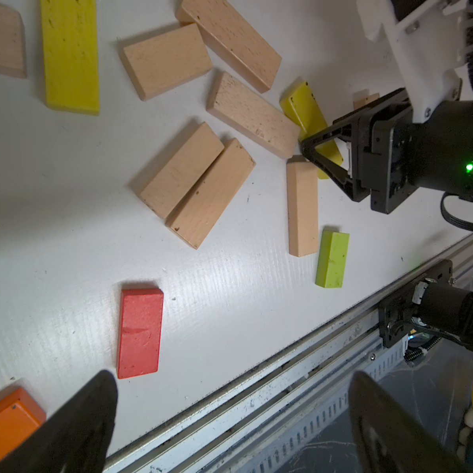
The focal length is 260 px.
<question>Say how far the tool tip is from the flat red wooden plank at pixel [140, 332]. Roughly is fine. Spell it out.</question>
<answer>twelve centimetres</answer>
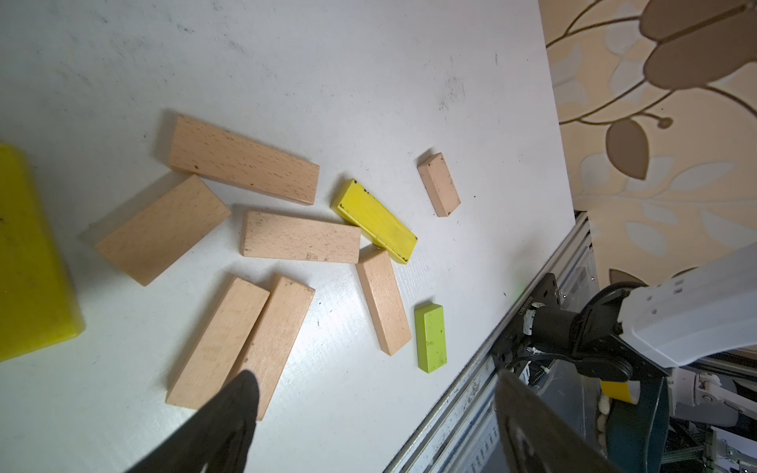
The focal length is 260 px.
<question>Say how far the tool tip is from the yellow plank at pixel [376, 220]. Roughly is fine. Spell it out.</question>
<answer>fifteen centimetres</answer>
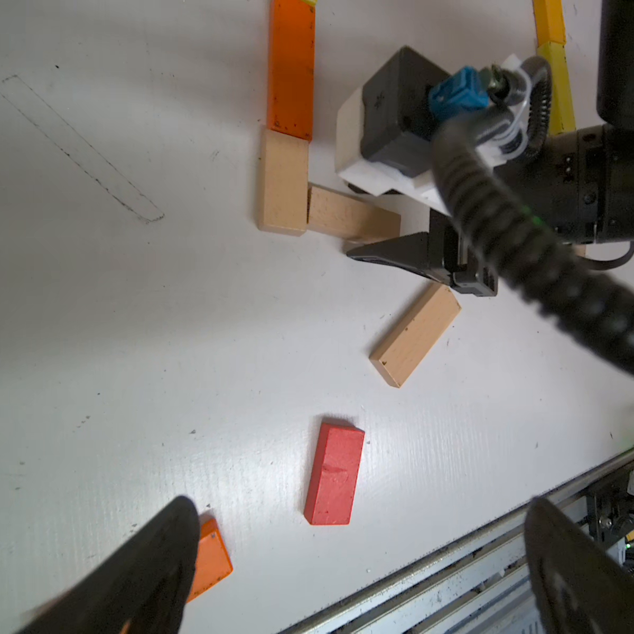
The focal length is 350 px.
<question>Say how far the tool tip is from the red plank at pixel [333, 474]. Roughly is fine. Spell it out.</question>
<answer>fifteen centimetres</answer>
